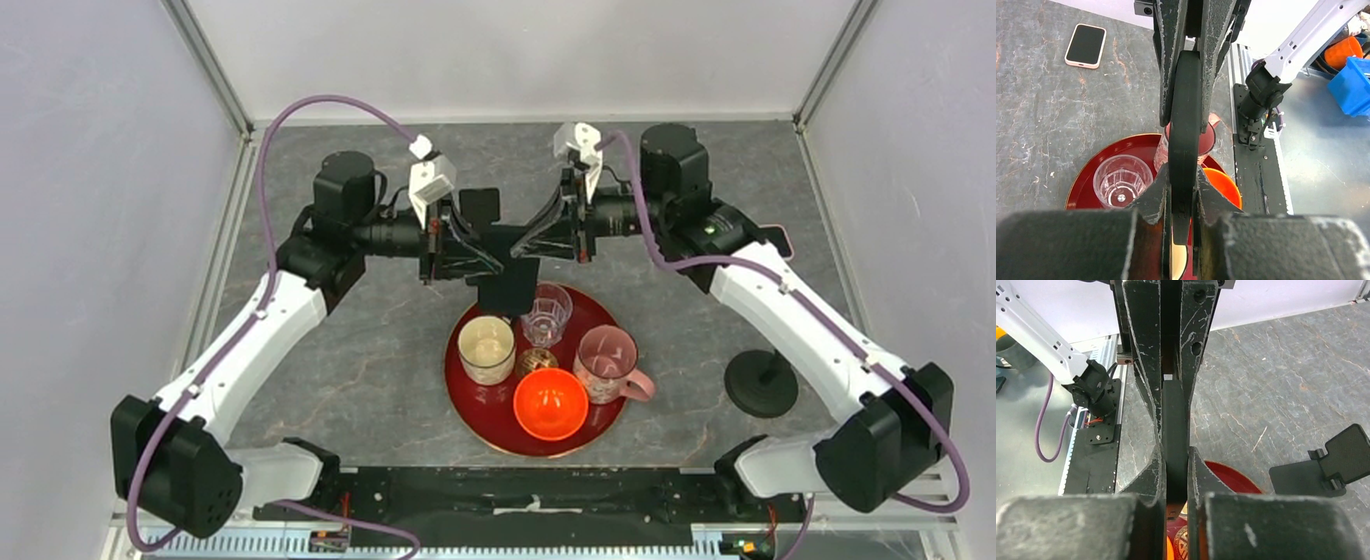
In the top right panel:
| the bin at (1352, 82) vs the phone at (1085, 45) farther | the bin |
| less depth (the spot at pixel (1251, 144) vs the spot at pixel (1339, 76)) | the spot at pixel (1251, 144) |
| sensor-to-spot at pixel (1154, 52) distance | 63.7 cm |
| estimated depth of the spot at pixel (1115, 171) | 36.6 cm |
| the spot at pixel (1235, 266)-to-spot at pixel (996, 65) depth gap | 44.3 cm |
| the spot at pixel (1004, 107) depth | 43.5 cm |
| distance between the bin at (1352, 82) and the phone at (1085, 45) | 77.6 cm |
